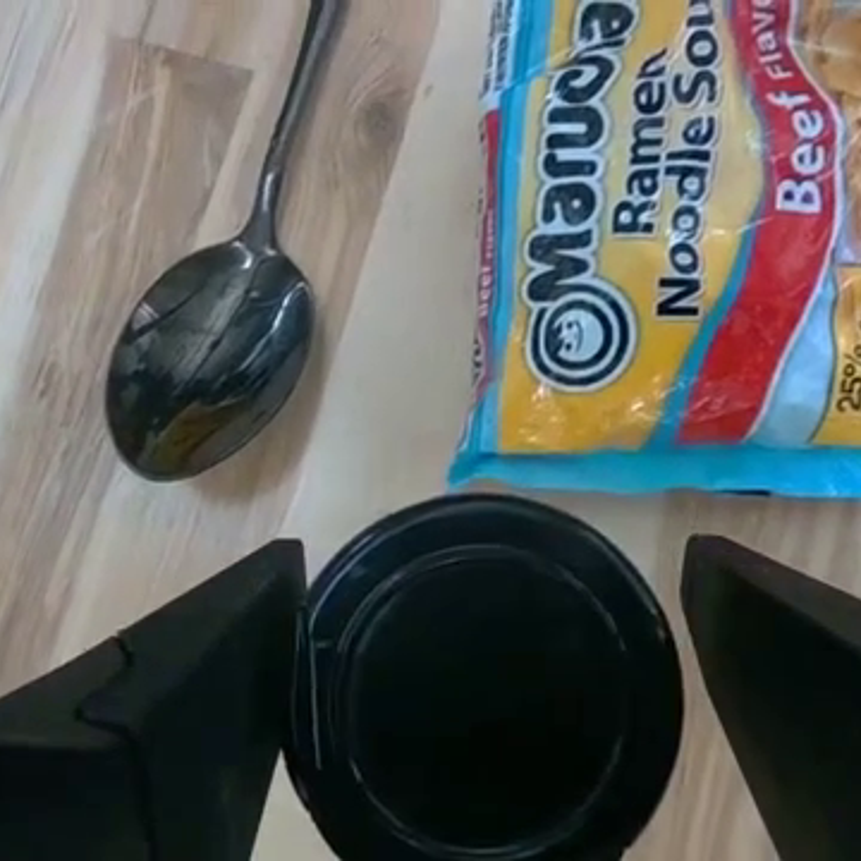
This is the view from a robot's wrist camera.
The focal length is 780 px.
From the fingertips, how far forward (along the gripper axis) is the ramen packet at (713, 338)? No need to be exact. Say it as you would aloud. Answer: Two inches.
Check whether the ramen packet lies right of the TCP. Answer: Yes.
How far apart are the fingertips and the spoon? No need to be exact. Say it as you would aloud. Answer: Three inches.
